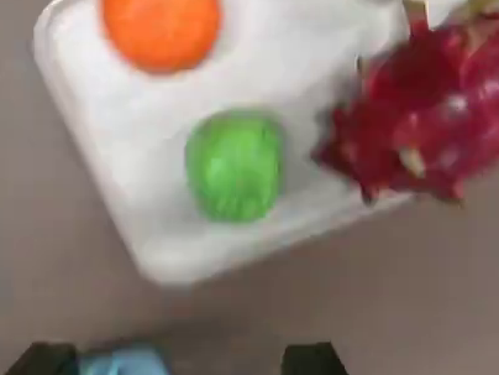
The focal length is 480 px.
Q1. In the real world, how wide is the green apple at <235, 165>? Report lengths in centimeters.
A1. 6.5cm wide.

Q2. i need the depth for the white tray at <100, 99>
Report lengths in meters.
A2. 0.337m.

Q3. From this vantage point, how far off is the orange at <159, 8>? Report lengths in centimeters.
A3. About 25.8cm.

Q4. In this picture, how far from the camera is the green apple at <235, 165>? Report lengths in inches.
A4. 11.3in or so.

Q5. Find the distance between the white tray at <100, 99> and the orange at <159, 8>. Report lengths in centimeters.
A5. Approximately 10.0cm.

